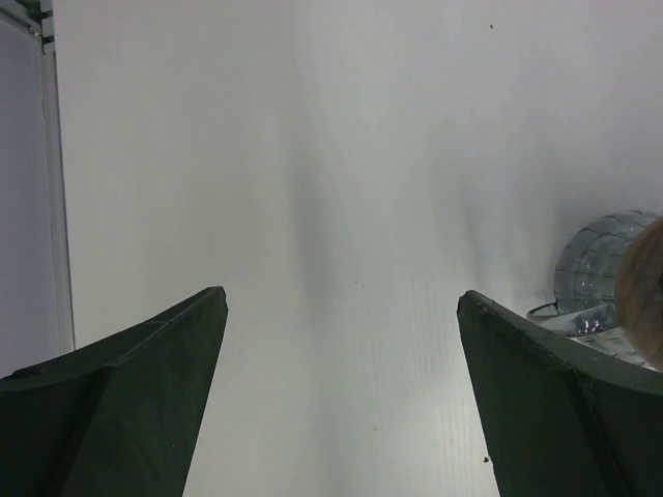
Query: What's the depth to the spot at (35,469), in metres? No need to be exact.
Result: 0.06 m.
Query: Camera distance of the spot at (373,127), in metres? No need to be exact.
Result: 0.35 m.
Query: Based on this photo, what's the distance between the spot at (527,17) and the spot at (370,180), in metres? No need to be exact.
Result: 0.18 m.
